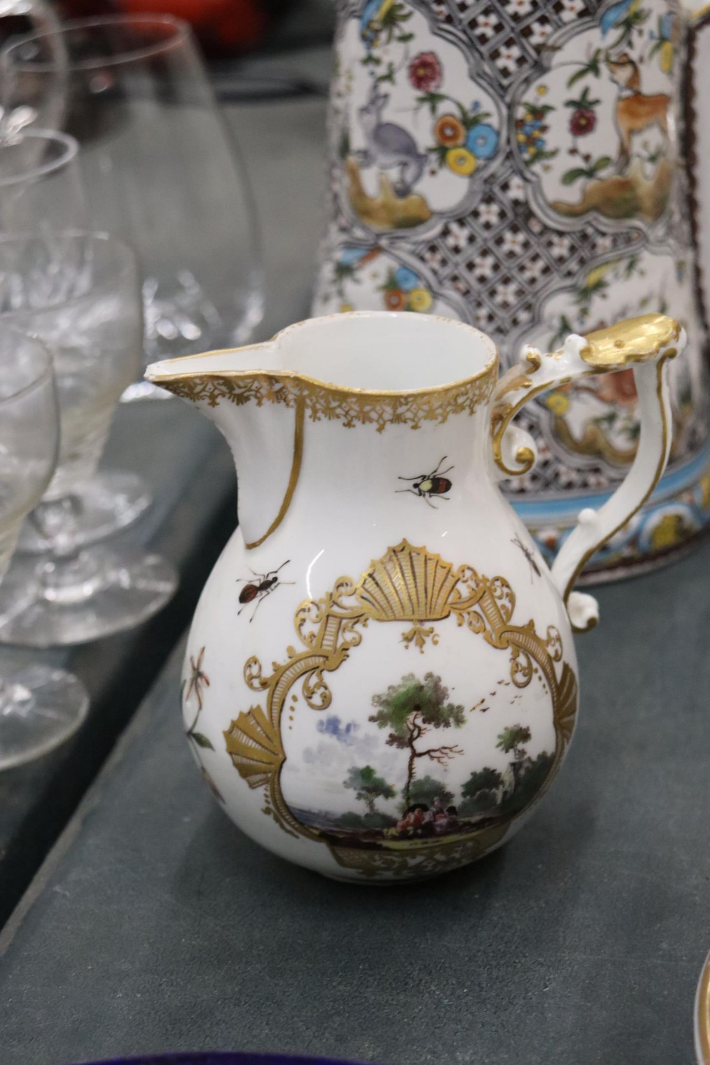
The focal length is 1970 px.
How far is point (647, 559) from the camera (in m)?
0.723
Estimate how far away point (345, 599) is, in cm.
52.0
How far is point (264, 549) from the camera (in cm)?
53.4
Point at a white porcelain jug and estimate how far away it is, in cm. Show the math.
Pixel: (394, 585)
Endpoints: (343, 875), (441, 320)
Size in pixels = √((441 - 343)² + (875 - 320)²) = 564 px
True size ≈ 15.0 cm
Depth = focal length · true size / size in pixels = 1970 · 15.0 / 564 = 52.4 cm
